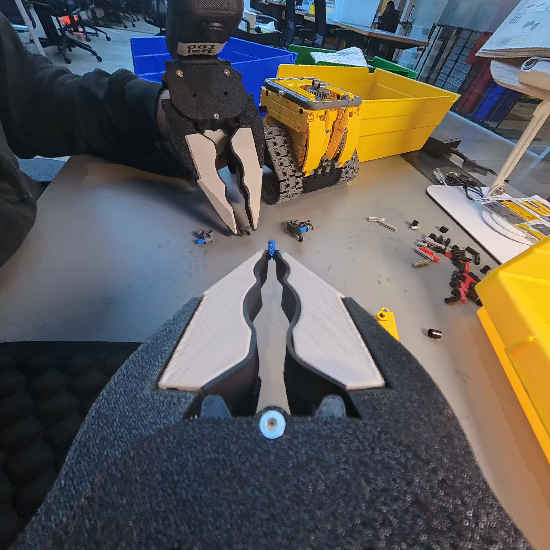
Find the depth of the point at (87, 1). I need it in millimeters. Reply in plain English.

Estimated at 3313 mm.

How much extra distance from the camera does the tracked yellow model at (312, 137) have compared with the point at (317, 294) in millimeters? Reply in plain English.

161 mm more distance.

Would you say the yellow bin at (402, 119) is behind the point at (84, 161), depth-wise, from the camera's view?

yes

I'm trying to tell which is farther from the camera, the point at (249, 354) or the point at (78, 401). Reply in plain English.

The point at (78, 401) is further away.

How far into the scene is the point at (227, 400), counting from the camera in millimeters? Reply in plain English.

Depth: 71 mm.

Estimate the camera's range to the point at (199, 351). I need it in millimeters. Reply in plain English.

Looks like 73 mm.

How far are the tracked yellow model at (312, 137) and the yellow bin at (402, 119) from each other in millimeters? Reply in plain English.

It comes to 254 mm.

